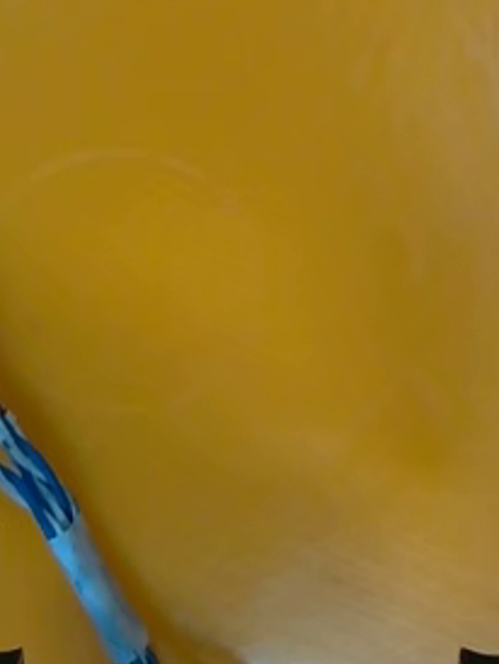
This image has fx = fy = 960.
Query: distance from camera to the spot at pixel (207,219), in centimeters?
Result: About 10.7 cm.
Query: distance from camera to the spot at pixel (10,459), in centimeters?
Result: About 11.6 cm.
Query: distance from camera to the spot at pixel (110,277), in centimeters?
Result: About 10.9 cm.
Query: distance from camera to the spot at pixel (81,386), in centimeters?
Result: About 11.4 cm.
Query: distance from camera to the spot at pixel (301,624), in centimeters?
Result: About 13.0 cm.
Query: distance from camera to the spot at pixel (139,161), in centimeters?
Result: About 10.4 cm.
